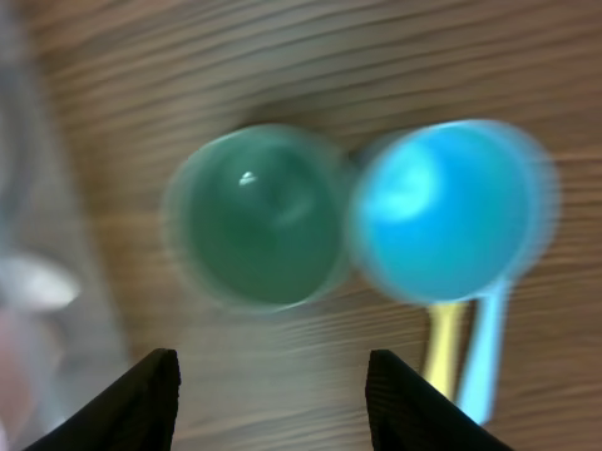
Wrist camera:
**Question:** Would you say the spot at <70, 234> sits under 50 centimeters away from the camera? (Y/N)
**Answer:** Y.

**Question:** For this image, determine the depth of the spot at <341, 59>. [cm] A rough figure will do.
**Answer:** Looks like 23 centimeters.

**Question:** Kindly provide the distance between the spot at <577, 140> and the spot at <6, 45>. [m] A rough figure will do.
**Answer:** The distance is about 0.33 meters.

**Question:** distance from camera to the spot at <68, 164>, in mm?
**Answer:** 232 millimeters, roughly.

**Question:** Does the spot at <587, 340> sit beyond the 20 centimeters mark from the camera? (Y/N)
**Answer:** Y.

